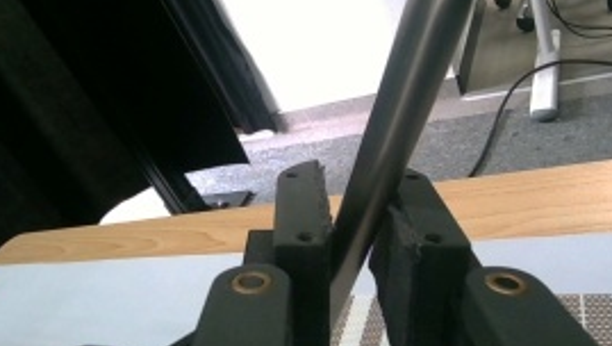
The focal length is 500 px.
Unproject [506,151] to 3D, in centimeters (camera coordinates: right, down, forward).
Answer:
(53.6, -5.8, 132.2)

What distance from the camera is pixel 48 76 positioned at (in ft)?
4.574

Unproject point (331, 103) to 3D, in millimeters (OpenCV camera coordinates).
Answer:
(96, -265, 1895)

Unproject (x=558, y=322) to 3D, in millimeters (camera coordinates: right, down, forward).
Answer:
(32, 19, 62)

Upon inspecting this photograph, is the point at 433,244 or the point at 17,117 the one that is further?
the point at 17,117

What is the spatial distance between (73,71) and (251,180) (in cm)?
69.5

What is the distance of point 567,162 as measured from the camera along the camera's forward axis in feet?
3.882

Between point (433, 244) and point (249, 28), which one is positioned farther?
point (249, 28)

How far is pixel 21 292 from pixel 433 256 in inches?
18.85

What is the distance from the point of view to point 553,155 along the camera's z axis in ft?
4.017

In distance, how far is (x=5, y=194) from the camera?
128.9 centimetres

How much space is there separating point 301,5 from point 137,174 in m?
0.788

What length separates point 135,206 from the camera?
1.611 m

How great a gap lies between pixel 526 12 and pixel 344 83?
71.1 cm

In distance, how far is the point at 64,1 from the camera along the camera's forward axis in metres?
1.311

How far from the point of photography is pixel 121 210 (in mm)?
1591

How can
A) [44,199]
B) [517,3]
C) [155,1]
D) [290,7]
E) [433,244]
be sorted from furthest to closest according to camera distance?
[517,3]
[290,7]
[44,199]
[155,1]
[433,244]

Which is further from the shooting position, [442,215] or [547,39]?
[547,39]

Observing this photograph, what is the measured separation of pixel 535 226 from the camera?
0.290 metres

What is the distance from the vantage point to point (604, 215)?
27.7 cm

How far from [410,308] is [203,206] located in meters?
1.636

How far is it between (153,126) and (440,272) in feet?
4.940

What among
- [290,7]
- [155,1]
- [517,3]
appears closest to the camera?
[155,1]
